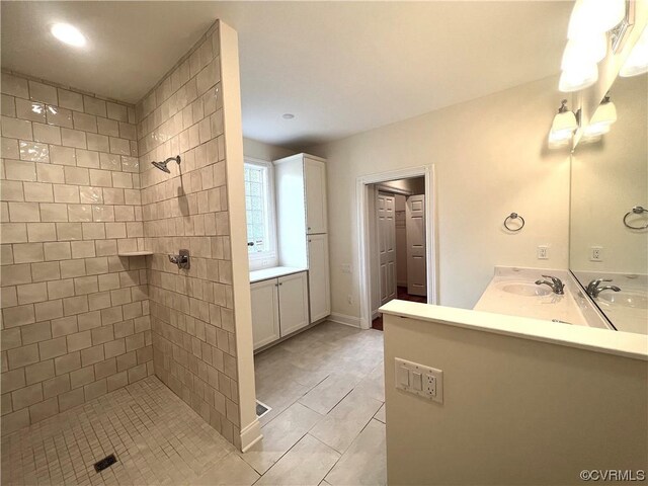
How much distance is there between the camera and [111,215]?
2164 mm

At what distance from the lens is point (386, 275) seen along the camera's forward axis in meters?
4.11

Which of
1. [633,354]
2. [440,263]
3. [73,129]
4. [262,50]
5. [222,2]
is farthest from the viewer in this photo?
[440,263]

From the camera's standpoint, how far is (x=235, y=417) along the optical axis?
5.17 feet

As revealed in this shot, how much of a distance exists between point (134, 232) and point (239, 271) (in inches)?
58.3

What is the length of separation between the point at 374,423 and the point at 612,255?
5.84 ft

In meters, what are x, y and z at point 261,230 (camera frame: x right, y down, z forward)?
(-0.86, -0.18, 3.47)

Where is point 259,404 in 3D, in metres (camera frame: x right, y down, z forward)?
(-0.51, 1.28, 1.98)

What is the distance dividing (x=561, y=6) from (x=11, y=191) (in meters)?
3.61

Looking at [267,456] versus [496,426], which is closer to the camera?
[496,426]

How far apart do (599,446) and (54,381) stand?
3.07 meters

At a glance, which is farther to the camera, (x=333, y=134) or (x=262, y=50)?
(x=333, y=134)

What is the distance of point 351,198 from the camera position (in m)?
3.36

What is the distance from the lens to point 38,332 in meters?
1.85

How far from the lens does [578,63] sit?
122cm

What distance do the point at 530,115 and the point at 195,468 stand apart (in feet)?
11.6

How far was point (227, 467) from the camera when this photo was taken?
4.80ft

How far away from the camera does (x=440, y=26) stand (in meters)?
1.51

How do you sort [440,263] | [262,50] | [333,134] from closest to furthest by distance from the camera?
[262,50] < [440,263] < [333,134]

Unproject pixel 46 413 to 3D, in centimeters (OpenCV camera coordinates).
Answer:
(-207, 127, 187)

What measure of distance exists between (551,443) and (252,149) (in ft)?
11.6

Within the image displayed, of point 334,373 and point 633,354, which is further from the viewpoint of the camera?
point 334,373

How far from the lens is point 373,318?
358cm
